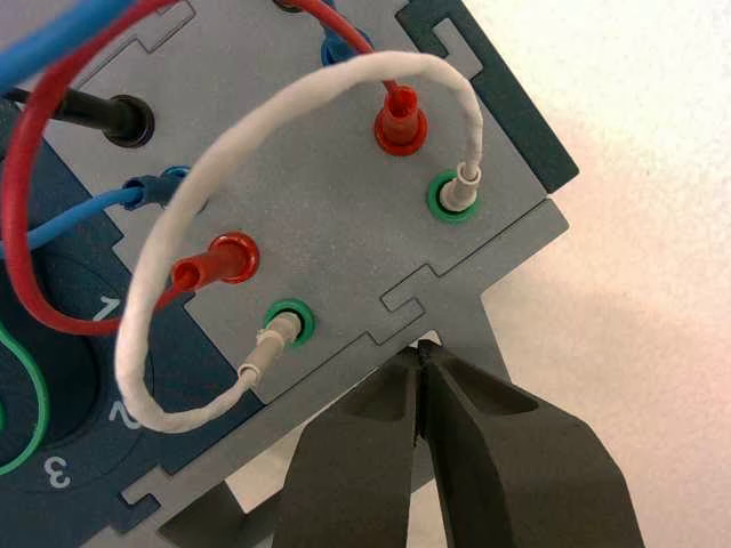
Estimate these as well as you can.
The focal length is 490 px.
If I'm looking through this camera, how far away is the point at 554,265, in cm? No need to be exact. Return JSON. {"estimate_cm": 21}
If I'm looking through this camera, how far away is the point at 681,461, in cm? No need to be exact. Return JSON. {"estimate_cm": 21}
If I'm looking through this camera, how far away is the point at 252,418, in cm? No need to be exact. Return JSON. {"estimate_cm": 15}
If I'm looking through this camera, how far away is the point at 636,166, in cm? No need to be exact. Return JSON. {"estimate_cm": 20}
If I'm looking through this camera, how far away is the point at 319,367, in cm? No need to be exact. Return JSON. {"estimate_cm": 14}
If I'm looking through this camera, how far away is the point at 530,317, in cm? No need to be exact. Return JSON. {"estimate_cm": 21}
